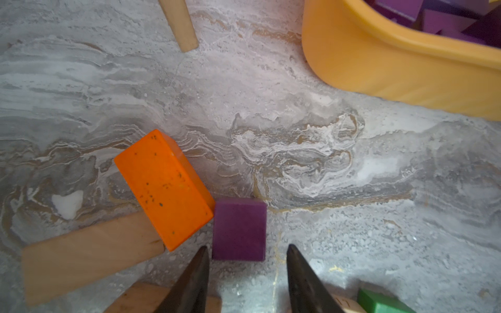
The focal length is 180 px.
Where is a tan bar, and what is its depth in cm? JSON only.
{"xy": [89, 251], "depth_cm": 10.3}
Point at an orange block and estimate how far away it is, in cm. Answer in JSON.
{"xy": [163, 186], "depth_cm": 9.8}
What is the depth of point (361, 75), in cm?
10.9
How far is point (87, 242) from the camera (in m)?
0.10
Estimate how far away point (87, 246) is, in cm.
10.3
